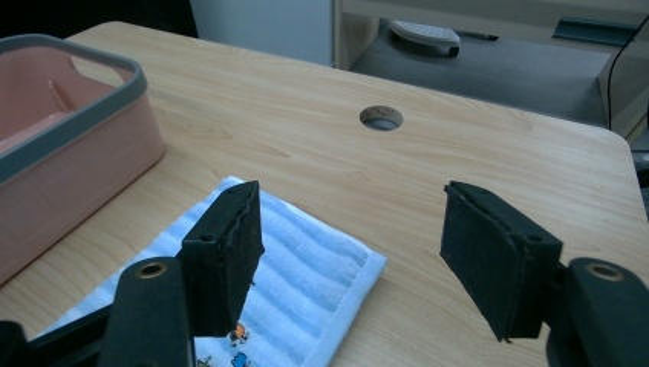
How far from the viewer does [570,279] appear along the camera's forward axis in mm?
63

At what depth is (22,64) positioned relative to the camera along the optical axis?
343 millimetres

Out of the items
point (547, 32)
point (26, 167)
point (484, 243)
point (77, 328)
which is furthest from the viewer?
point (547, 32)

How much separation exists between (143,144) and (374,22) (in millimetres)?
1731

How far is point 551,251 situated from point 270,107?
35.9 cm

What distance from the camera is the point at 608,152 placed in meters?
0.328

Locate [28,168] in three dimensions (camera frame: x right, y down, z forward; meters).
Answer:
(-0.198, -0.010, 0.221)

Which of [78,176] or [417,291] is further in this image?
[78,176]

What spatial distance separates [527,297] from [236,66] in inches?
18.55

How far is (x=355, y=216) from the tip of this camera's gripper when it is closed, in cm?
16.7

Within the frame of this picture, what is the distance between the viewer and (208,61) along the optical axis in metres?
0.478

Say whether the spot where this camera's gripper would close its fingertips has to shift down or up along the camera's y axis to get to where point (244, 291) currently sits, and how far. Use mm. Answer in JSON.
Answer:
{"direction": "down", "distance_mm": 18}

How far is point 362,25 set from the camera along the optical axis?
1603 millimetres

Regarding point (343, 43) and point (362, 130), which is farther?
point (343, 43)

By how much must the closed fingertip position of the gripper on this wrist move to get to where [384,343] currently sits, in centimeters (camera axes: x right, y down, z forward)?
(3.0, 9.1, 9.5)

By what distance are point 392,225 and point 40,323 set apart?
256mm

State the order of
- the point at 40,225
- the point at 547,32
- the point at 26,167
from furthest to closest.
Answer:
the point at 547,32 → the point at 40,225 → the point at 26,167

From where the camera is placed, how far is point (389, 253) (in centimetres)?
25.2

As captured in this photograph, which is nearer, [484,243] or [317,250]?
[484,243]

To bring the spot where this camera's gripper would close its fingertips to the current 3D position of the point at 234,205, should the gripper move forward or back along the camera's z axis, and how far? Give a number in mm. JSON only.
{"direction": "back", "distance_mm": 27}

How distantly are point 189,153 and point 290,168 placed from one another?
10.8 cm

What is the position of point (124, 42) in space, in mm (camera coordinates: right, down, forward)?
(-321, -231, 534)

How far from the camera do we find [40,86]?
36.2 centimetres

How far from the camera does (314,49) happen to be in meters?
1.462

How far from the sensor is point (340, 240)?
0.771 ft

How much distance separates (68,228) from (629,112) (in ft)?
5.166

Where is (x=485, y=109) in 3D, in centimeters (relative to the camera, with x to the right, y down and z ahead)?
(18.9, -8.7, 38.3)
